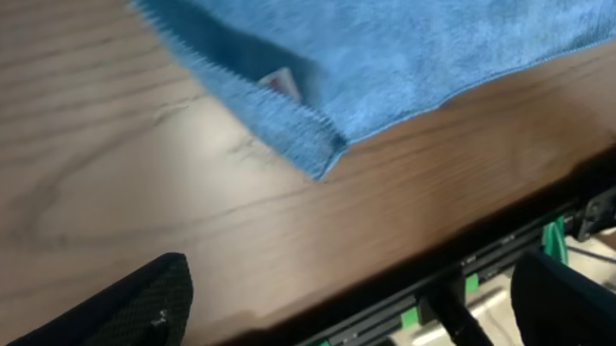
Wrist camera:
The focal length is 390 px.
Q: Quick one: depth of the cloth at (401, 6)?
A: 199 millimeters
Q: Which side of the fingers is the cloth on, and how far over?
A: 30 millimeters right
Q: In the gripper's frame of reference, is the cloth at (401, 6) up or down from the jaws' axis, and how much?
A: 43 millimeters up
